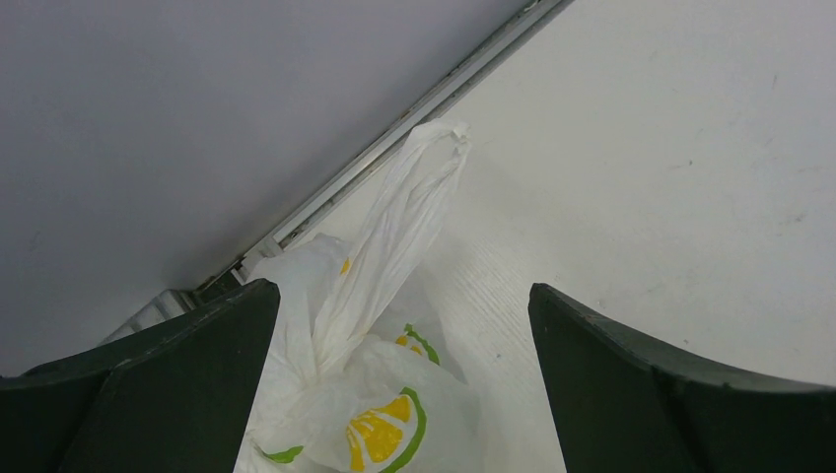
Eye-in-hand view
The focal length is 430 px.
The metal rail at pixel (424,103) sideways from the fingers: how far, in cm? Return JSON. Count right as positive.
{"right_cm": 1.1}
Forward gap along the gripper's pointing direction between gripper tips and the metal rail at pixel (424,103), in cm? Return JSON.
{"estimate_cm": 31.0}
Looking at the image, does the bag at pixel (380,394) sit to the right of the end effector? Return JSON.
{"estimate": false}
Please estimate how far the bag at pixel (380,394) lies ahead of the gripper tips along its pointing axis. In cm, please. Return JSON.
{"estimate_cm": 0.6}
